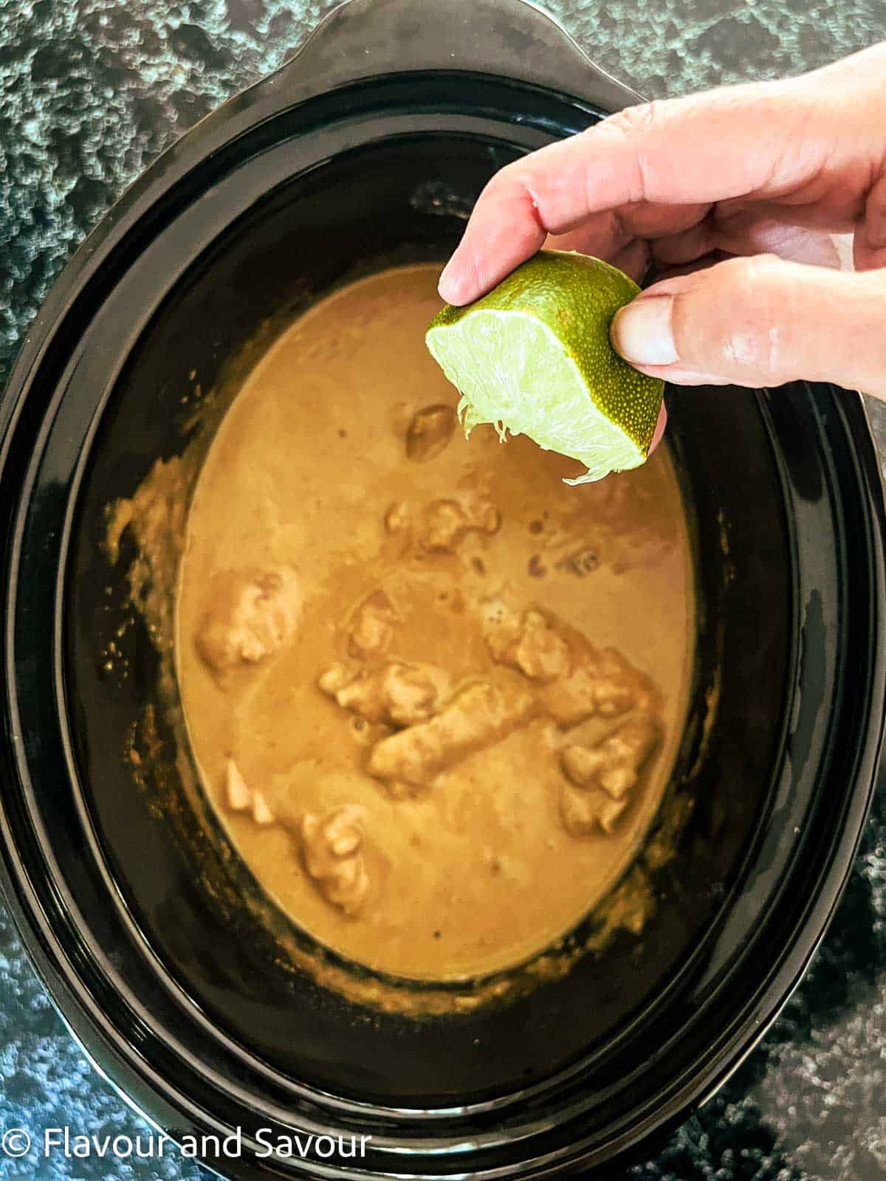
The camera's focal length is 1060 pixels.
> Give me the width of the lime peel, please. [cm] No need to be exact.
5 cm
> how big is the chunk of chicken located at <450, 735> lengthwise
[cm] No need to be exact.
6 cm
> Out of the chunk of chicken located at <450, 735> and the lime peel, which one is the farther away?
the chunk of chicken
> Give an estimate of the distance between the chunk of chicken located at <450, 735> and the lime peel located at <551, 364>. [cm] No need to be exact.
15 cm
